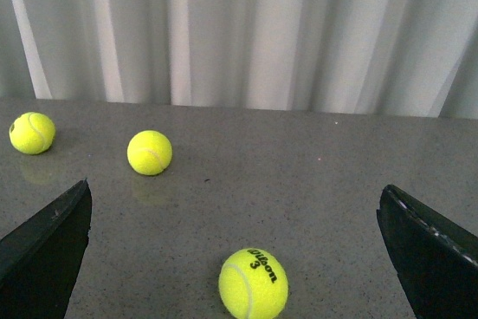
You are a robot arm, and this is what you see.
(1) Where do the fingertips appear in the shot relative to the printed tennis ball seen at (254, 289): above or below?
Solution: Above
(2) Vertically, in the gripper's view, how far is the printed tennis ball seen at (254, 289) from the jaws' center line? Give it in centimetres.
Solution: Down: 21.3 centimeters
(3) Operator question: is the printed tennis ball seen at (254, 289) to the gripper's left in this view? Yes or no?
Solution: No
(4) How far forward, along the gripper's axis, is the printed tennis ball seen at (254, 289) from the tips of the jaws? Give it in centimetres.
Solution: Around 10.8 centimeters
